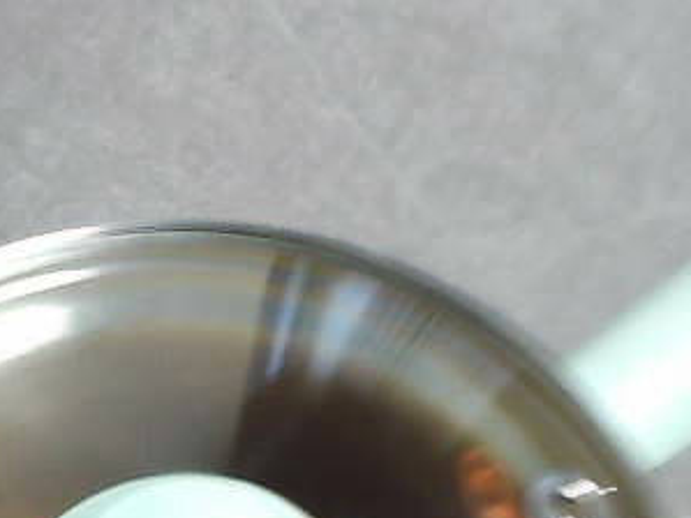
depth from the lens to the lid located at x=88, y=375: 17.2 cm
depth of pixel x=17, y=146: 37.0 cm
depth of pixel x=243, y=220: 36.4 cm
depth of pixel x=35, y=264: 17.4 cm
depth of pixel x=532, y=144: 40.1 cm
